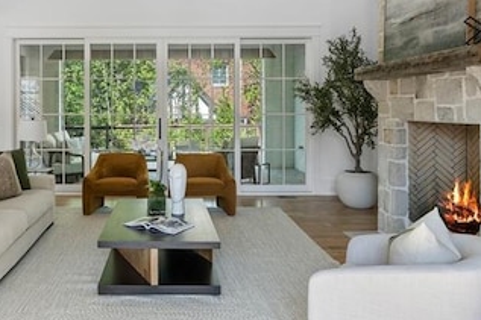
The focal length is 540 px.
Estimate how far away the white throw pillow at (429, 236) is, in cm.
239.6
